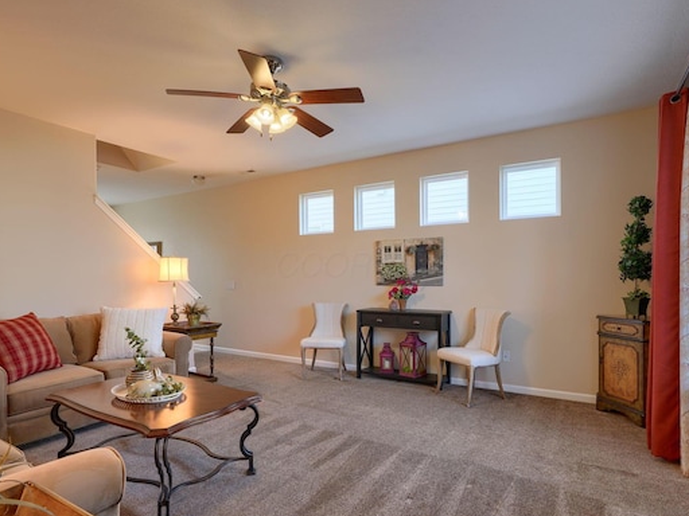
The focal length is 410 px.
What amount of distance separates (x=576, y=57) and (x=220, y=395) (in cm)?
321

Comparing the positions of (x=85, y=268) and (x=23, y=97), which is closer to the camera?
(x=23, y=97)

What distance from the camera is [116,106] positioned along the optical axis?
142 inches

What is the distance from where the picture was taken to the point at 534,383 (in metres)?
4.02

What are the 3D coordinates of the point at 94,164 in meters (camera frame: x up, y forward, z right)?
(0.97, 4.38, -2.59)

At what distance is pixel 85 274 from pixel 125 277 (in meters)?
0.40

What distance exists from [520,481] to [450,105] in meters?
2.88

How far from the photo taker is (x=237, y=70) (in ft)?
9.66

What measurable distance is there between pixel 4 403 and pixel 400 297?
3.51 m

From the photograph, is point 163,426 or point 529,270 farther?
point 529,270

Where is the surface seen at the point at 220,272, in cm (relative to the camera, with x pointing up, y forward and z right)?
(-23, 663, -198)

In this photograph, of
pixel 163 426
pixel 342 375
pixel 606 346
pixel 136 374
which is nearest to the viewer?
pixel 163 426

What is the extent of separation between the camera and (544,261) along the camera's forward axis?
400 centimetres

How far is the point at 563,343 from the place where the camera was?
3.88 metres

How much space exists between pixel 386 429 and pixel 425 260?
210 cm

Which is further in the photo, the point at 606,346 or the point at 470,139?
the point at 470,139

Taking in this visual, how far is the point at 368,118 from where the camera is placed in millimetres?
3799

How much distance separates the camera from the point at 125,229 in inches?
182

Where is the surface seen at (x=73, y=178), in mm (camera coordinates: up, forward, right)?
(802, 4235, -2714)

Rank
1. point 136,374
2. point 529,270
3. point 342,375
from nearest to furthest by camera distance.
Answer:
1. point 136,374
2. point 529,270
3. point 342,375

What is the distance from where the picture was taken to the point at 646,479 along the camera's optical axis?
2.36 metres

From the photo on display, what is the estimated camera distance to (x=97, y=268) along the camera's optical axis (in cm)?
439

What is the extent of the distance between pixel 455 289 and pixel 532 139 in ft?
5.75
